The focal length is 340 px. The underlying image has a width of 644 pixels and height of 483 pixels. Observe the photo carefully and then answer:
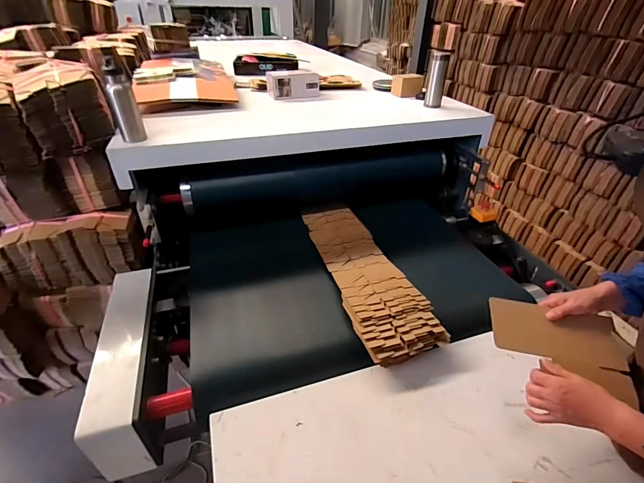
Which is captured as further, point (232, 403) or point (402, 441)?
point (232, 403)

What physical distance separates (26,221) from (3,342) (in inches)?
19.02

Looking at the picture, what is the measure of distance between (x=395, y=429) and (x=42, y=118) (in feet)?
4.162

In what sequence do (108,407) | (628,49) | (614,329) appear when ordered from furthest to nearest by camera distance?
(628,49), (108,407), (614,329)

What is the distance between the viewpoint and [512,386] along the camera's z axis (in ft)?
2.743

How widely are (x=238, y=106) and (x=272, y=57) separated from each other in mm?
864

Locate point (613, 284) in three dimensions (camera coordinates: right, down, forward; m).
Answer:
(0.604, 0.090, 0.714)

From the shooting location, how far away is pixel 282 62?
6.874 ft

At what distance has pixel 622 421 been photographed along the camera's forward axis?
1.786 feet

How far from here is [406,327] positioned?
2.893ft

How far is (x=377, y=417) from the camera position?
29.85 inches

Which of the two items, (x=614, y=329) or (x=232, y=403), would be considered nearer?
(x=614, y=329)

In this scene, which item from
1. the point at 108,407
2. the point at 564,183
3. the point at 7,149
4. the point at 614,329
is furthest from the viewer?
the point at 564,183

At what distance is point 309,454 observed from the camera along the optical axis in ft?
2.319

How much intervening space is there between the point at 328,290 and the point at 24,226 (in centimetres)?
108.3

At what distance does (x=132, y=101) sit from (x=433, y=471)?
124.0cm

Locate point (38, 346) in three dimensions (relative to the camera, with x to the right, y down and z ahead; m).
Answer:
(-1.170, 0.434, 1.425)

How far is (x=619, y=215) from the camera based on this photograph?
2.024 m

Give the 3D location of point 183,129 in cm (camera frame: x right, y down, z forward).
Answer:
(-48.5, -39.4, 120.9)

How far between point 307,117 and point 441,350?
1.042 m

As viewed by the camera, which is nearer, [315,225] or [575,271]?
[315,225]

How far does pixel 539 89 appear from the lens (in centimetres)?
230.8

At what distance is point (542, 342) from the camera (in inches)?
27.41
